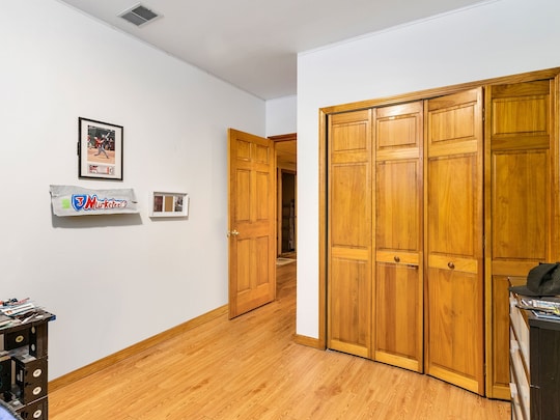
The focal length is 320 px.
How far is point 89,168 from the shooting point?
2.42m

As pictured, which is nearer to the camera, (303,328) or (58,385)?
(58,385)

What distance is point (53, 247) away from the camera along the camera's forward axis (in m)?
2.23

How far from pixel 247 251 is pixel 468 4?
119 inches

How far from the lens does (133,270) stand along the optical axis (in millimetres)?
2784

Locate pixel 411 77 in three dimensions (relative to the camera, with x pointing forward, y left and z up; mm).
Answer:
(2453, -1001, 1013)

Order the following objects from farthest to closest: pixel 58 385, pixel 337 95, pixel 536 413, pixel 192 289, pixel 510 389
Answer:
pixel 192 289 → pixel 337 95 → pixel 58 385 → pixel 510 389 → pixel 536 413

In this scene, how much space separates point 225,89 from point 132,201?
1.78 metres

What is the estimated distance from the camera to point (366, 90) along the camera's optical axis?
264cm

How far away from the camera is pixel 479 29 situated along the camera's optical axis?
2.22 m

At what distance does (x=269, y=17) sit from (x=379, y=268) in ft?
6.93

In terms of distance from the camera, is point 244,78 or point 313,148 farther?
point 244,78

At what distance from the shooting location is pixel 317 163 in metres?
2.86

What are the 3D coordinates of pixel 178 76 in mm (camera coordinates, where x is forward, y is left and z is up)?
(3147, 986, 1307)

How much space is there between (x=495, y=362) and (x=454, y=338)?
253 millimetres

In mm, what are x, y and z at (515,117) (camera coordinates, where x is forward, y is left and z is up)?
(2043, -1498, 586)

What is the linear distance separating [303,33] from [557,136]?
1.93 meters

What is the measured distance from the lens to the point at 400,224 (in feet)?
8.15

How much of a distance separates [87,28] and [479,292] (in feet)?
11.0

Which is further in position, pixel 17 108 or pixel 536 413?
pixel 17 108

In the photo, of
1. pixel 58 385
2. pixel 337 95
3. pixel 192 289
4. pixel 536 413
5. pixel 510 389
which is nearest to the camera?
pixel 536 413

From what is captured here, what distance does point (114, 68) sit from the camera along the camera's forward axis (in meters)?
2.60

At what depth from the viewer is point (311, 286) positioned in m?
2.94
